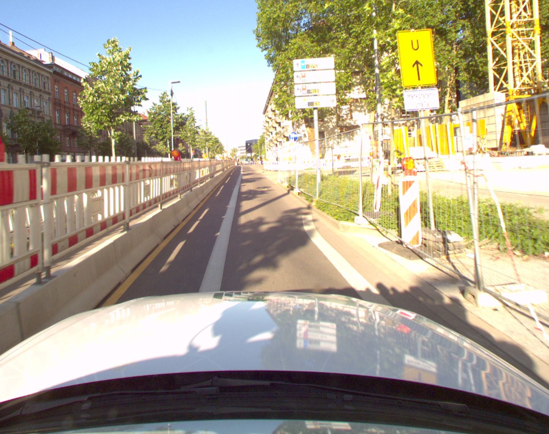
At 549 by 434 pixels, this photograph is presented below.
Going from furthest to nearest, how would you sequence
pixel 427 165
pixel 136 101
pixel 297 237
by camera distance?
pixel 427 165, pixel 136 101, pixel 297 237

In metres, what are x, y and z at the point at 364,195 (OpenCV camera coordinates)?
(2.06, -0.54, 8.47)

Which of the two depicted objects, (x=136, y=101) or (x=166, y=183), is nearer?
(x=166, y=183)

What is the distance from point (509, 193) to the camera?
1146 cm

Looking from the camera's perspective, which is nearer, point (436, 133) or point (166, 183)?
point (166, 183)

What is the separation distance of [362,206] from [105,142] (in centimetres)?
6103

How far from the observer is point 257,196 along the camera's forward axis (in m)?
14.3

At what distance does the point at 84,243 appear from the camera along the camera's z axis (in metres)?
3.73

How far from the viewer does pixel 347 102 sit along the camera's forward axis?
115ft

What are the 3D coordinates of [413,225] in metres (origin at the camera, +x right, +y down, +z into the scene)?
(2.16, 0.09, 5.87)

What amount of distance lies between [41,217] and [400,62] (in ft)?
17.7

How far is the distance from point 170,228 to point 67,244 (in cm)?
411

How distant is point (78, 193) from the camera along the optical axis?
351cm

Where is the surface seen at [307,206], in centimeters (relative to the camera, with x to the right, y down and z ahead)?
(99, -37, 1147)

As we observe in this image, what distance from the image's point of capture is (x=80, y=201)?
11.8 feet

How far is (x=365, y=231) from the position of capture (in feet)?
24.3

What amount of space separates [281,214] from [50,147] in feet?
133

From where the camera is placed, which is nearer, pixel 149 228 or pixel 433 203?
pixel 149 228

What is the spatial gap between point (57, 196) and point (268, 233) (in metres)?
4.74

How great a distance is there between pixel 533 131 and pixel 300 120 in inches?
865

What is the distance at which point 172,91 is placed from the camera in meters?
19.5

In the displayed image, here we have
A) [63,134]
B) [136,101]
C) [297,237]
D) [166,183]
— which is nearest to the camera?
[297,237]

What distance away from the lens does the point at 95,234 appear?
13.3 ft
